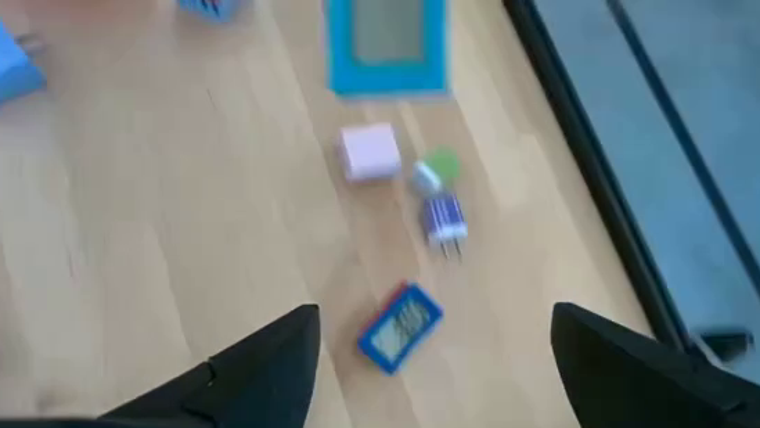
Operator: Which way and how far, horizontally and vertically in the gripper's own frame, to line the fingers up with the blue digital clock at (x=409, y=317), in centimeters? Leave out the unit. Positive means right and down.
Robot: (-0.4, 11.2)
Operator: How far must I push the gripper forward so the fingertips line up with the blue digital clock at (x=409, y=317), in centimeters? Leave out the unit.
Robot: 20.1
